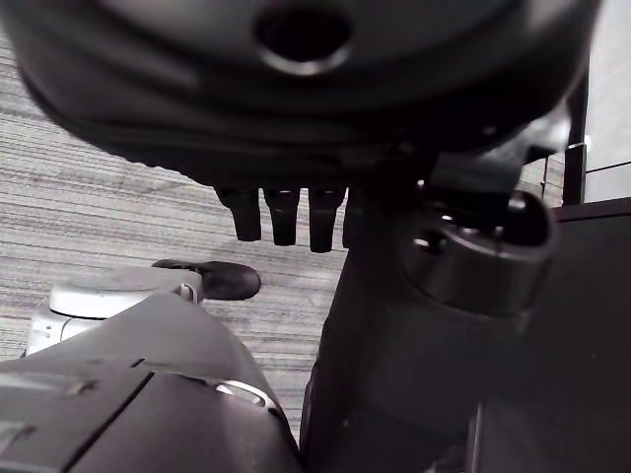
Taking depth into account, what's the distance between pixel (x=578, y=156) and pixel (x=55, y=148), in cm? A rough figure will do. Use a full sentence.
The segment joining pixel (x=578, y=156) and pixel (x=55, y=148) has a length of 110cm.
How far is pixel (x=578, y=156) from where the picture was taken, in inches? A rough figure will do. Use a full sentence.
The range from the camera to pixel (x=578, y=156) is 28in.
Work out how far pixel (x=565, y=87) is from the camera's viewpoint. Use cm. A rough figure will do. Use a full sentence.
The estimated depth of pixel (x=565, y=87) from the camera is 4cm.
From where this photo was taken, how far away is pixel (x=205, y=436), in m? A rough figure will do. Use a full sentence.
The camera is separated from pixel (x=205, y=436) by 0.08m.
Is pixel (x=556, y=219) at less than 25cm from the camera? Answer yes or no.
No.
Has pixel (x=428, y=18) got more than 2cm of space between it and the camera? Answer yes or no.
Yes.
